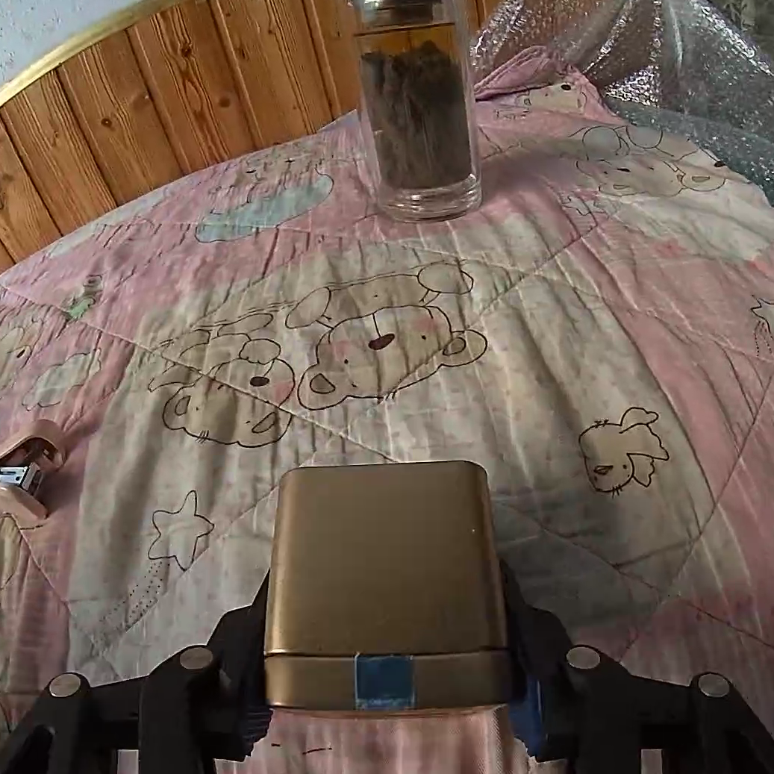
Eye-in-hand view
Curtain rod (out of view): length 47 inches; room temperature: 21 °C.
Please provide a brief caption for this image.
Gripper holding a metallic container above patterned bedding
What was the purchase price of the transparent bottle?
The price of the bottle cannot be determined from the photograph.
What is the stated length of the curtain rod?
47 inches
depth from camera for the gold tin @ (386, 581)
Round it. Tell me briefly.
3 inches from the camera.
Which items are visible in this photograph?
The photograph shows a gold-coloured box held by a black gripper, a clear bottle with dark contents, a small pinkish object at the left edge, a patterned quilt, wooden panelling and some clear plastic wrapping.
